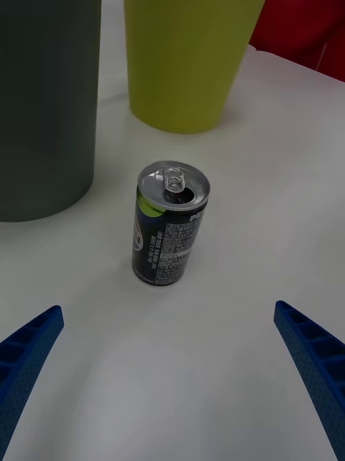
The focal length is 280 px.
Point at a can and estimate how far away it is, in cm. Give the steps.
Position in the image: (169, 224)
Edges: (133, 220), (199, 226)
Apparent size = √((199 − 133)² + (226 − 220)²) = 66 px
True size ≈ 5.0 cm
Distance = focal length × true size / apparent size = 280 × 5.0 / 66 = 21.2 cm
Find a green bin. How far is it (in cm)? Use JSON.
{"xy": [188, 57], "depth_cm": 34.9}
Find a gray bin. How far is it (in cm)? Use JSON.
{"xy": [43, 109], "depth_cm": 21.4}
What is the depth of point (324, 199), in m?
0.38
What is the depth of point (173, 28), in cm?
32.6
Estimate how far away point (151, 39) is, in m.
0.35
